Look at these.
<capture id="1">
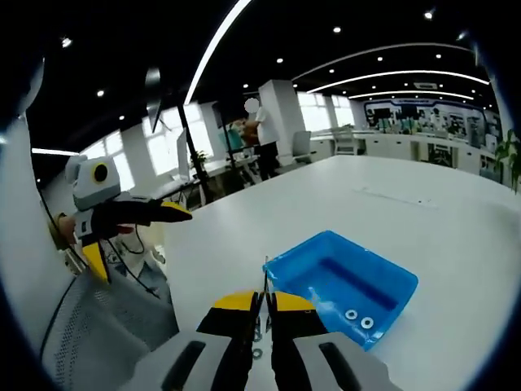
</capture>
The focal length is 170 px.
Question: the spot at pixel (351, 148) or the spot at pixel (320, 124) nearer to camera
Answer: Closer: the spot at pixel (351, 148)

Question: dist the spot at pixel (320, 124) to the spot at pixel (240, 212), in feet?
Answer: Around 16.8 feet.

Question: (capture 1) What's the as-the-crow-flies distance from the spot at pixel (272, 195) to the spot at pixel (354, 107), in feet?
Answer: Just about 20.7 feet.

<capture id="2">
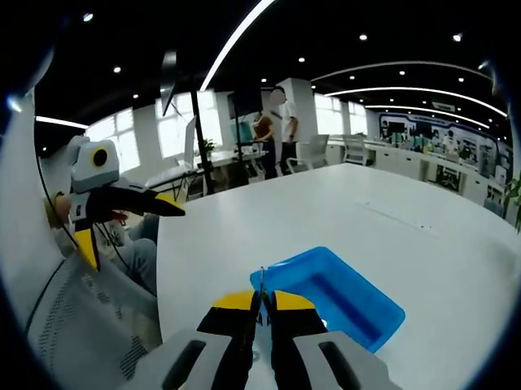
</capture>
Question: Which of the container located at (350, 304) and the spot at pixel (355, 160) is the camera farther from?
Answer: Farther: the spot at pixel (355, 160)

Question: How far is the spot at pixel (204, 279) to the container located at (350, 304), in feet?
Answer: Just about 0.8 feet.

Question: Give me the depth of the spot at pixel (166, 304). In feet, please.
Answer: Its depth is about 0.7 feet.

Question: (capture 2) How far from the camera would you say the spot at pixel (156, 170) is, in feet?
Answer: Approximately 11.2 feet.

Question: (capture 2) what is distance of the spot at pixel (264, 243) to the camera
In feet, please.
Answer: I'd estimate 1.2 feet.

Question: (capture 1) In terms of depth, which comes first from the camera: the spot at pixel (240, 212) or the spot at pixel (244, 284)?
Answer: The spot at pixel (244, 284), I think.

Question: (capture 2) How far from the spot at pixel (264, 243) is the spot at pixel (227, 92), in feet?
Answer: Straight line: 14.7 feet.

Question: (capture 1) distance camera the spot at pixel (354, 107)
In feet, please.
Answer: It's 15.6 feet away.

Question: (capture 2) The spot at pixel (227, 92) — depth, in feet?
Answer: I'd estimate 11.7 feet.

